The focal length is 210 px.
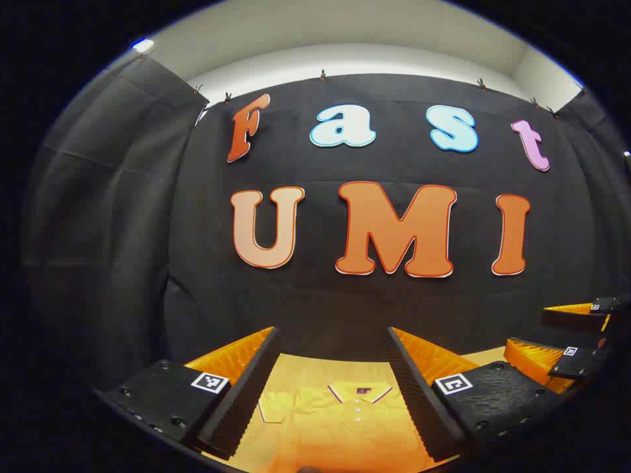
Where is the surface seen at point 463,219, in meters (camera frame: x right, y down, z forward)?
(0.466, -0.064, 0.544)

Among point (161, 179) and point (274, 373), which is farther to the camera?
point (161, 179)

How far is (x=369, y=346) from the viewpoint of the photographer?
61.6cm

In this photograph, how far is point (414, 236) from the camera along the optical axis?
1.929 ft

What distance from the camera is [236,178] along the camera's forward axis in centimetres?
75.5

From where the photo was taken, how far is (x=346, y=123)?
661mm

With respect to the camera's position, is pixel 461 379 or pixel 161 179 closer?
pixel 461 379

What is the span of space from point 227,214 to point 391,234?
0.591 meters

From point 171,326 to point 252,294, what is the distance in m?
0.419

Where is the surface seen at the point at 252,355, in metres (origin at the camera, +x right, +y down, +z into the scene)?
(-0.040, 0.081, 0.104)

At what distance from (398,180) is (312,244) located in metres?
0.364

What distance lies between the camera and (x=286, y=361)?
61.1 cm

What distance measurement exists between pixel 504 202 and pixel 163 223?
4.176ft

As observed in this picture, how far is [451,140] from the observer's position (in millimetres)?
558

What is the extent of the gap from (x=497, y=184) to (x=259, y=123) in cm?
95.2

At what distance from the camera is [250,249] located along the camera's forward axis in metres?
0.723

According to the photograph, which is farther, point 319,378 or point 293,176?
point 293,176

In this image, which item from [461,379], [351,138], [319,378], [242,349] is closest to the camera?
[461,379]

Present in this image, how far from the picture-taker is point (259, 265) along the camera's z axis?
27.97 inches

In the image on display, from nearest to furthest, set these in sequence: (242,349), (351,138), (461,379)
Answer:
(461,379), (242,349), (351,138)

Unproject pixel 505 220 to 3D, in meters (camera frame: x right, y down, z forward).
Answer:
(0.611, -0.065, 0.473)

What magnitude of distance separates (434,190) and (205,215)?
83.9 cm

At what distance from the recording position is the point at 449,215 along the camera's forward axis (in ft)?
1.828
